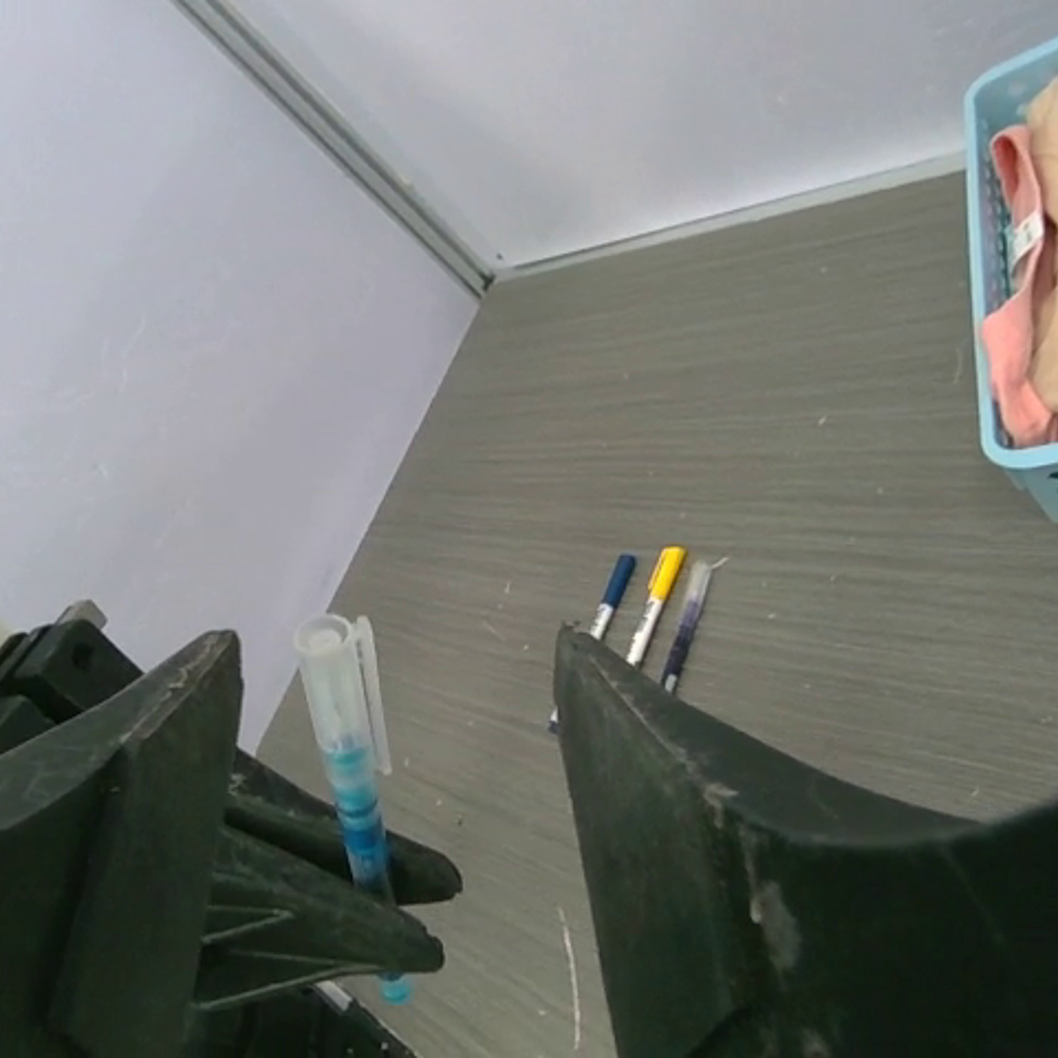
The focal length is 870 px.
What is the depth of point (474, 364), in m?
0.94
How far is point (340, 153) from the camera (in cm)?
92.4
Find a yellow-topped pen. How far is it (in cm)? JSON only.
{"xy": [671, 560], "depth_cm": 60.2}
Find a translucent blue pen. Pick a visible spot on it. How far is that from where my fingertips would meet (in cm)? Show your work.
Where the fingertips would meet: pixel (390, 643), depth ≈ 14.9 cm
Translucent blue pen: pixel (333, 649), depth ≈ 16.1 cm
Ahead = object depth − fingertip depth = 16.1 − 14.9 = 1.2 cm
Right of the fingertips ≈ -1.1 cm
Down from the fingertips ≈ 0.3 cm
Total distance = √(ahead² + right² + down²) = √(1.2² + (-1.1)² + 0.3²) = 1.7 cm
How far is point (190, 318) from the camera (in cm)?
85.6
